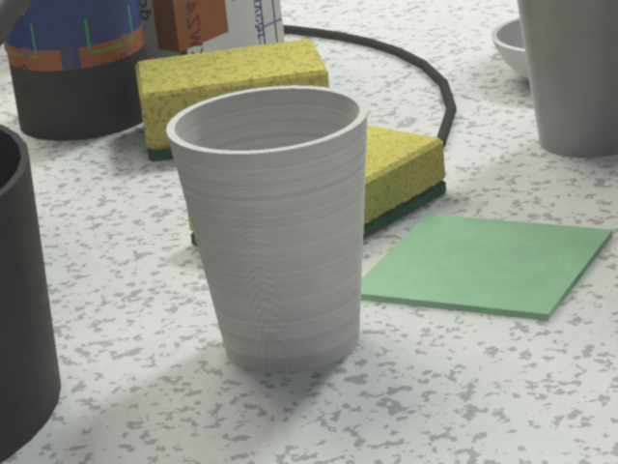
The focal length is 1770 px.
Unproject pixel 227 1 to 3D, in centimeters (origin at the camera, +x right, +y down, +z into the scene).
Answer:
(-4.7, -13.3, 102.1)

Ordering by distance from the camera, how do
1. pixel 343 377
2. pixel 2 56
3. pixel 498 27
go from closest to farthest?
pixel 343 377 < pixel 498 27 < pixel 2 56

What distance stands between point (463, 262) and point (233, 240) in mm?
136

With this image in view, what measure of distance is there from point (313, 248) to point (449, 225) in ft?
0.491

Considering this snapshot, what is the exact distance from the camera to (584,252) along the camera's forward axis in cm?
75.0

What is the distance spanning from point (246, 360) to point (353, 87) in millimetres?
347

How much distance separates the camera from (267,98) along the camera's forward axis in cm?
70.2

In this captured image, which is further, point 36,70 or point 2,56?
point 2,56

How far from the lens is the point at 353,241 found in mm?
671

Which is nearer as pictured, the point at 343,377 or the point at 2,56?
the point at 343,377

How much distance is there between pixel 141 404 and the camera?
26.31 inches

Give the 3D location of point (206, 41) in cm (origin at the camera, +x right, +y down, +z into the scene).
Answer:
(-5.9, -10.9, 101.2)

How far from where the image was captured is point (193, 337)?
2.355 ft

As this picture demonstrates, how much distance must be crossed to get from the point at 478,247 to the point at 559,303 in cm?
6.5

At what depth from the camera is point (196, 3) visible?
1.001 m

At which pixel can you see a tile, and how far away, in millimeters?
(485, 266), 747 millimeters

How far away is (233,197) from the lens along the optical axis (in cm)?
64.5

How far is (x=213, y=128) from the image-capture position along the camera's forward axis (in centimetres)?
69.6
